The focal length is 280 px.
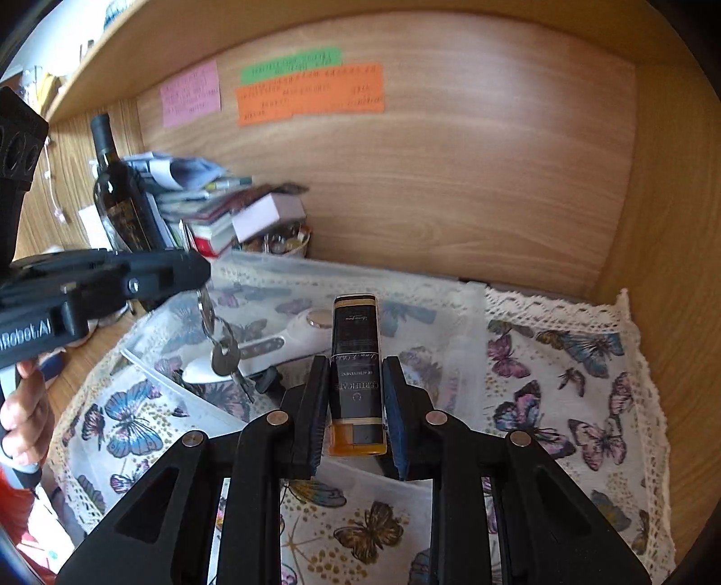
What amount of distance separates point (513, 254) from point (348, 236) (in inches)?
8.88

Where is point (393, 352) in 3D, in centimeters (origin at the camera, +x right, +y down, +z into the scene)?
(3.6, 5.0, 25.0)

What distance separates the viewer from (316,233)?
389 mm

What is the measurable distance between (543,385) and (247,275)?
341mm

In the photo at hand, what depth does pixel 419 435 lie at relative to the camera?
7.3cm

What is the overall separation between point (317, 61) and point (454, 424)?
1.201 feet

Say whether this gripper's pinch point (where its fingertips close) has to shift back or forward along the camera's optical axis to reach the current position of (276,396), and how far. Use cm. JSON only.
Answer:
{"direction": "forward", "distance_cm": 8.4}

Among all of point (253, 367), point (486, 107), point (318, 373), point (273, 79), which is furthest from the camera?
point (273, 79)

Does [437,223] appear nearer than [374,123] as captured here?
No

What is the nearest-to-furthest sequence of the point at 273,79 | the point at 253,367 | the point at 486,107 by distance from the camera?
the point at 253,367, the point at 486,107, the point at 273,79

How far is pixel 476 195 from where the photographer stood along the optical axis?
291 millimetres

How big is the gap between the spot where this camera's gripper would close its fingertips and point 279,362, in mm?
104

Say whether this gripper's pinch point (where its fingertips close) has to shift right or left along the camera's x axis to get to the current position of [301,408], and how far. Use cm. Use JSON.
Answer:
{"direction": "left", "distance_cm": 1.8}

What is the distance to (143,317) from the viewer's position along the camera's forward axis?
1.051 feet

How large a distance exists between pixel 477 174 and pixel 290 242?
0.789ft

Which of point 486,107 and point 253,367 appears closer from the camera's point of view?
point 253,367

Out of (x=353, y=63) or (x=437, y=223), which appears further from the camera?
(x=437, y=223)

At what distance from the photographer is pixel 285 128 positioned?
307 mm

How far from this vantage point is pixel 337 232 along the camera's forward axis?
0.380 meters

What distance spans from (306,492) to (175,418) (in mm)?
136

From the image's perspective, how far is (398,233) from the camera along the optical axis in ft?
1.164

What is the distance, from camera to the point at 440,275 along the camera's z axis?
366 mm

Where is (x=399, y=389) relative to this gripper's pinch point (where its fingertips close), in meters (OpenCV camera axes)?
(0.015, -0.005, -0.036)

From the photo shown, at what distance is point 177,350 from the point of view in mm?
256

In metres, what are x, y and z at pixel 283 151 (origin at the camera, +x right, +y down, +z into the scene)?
(-0.094, -0.198, 0.329)

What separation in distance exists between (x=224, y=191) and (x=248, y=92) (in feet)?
0.493

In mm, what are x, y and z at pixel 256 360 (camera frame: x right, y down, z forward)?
(-76, 49, 205)
